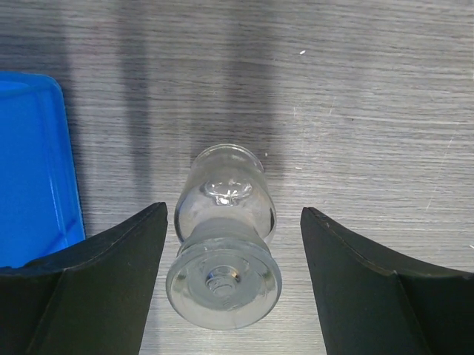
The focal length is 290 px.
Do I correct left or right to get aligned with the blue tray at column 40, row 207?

left

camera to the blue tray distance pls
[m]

0.134 m

